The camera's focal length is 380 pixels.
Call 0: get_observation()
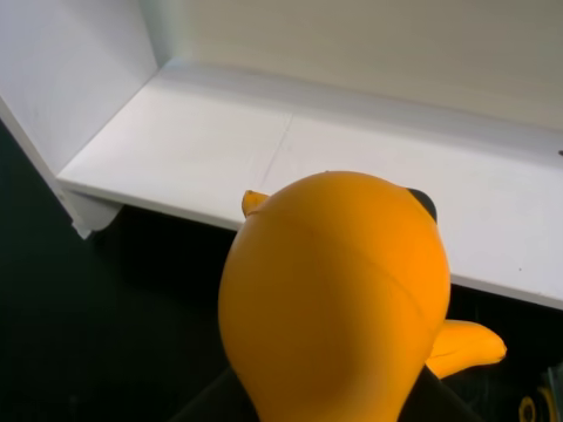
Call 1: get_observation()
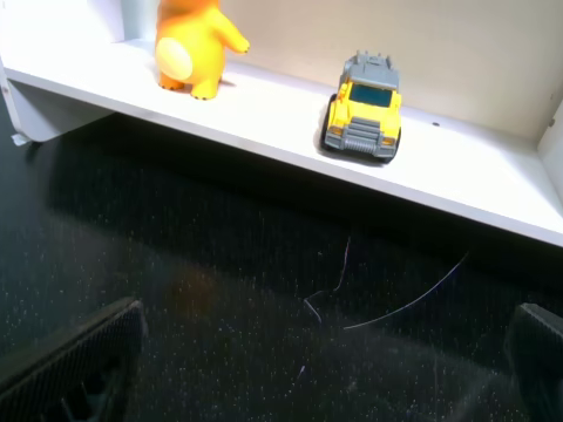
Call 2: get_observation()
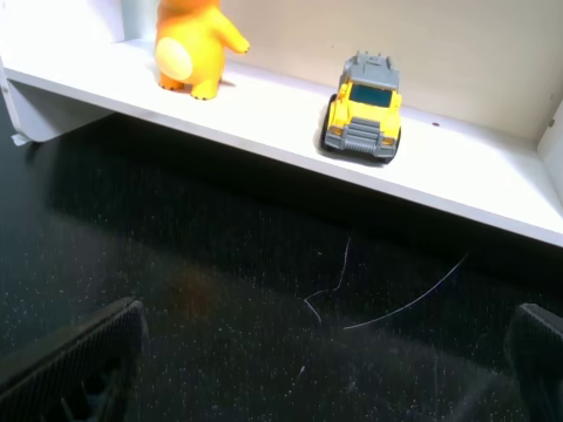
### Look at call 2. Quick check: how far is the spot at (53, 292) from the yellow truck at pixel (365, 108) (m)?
0.268 m.

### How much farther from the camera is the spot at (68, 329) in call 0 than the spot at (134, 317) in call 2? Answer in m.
0.229 m.

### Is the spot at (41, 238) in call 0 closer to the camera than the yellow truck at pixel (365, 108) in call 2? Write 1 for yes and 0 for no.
0

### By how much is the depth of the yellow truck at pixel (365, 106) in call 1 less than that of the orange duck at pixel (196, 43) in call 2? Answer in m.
0.059 m.

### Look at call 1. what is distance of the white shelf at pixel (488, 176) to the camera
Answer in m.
0.325 m.

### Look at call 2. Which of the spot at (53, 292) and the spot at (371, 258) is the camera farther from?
The spot at (371, 258).

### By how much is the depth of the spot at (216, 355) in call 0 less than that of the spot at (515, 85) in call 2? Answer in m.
0.082 m.

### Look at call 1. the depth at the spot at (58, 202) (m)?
0.369 m.

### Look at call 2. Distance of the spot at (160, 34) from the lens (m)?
0.357 m.

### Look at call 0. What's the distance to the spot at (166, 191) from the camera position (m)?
0.305 m.

